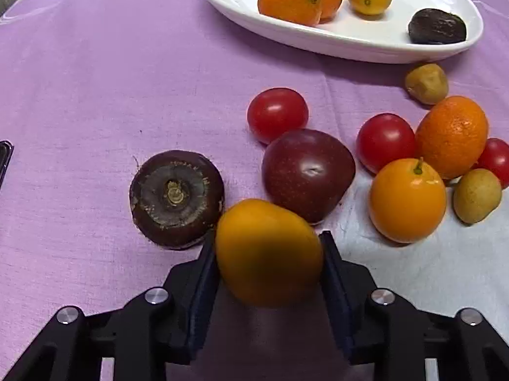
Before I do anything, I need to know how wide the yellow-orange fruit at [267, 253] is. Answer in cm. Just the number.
3.7

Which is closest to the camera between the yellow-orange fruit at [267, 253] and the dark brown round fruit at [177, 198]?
yellow-orange fruit

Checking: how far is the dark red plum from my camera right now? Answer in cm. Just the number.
11.2

